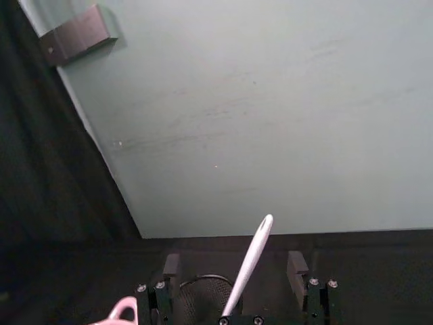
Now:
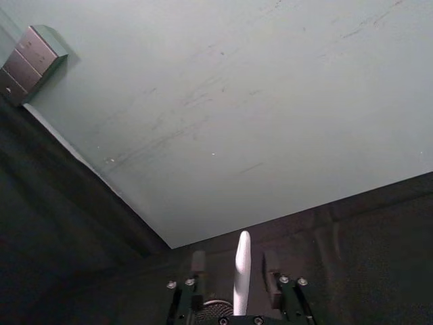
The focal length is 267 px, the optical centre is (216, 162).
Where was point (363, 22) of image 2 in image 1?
[378, 96]
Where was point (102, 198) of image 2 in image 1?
[98, 175]
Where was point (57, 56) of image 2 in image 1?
[108, 36]
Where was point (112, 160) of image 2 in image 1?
[120, 143]
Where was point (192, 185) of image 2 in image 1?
[186, 189]
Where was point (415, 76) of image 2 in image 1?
[407, 153]
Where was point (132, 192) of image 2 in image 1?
[127, 178]
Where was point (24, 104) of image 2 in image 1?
[58, 67]
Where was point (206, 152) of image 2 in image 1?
[210, 163]
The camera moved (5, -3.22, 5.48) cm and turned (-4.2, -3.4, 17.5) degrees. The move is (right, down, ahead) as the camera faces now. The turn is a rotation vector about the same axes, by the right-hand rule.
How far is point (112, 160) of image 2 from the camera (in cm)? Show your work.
In image 1: (120, 143)
Lens distortion: small
With the camera's turn undone = (120, 143) rotated by (4.2, 3.4, -17.5) degrees = (133, 151)
Parallax in x = 133 - 112 = 21 px
Pixels from centre = 133 - 216 = -83 px
Depth = (focal length · move right - pixels from centre · move ahead) / parallax = (267 · 5 - (-83) · 5.48) / 21 = (1335 - (-454.84)) / 21 = 1789.84 / 21 = 85.2 cm
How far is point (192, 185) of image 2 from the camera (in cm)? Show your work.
In image 1: (186, 189)
Lens distortion: small
With the camera's turn undone = (186, 189) rotated by (4.2, 3.4, -17.5) degrees = (208, 175)
Parallax in x = 208 - 192 = 16 px
Pixels from centre = 208 - 216 = -8 px
Depth = (focal length · move right - pixels from centre · move ahead) / parallax = (267 · 5 - (-8) · 5.48) / 16 = (1335 - (-43.84)) / 16 = 1378.84 / 16 = 86.2 cm
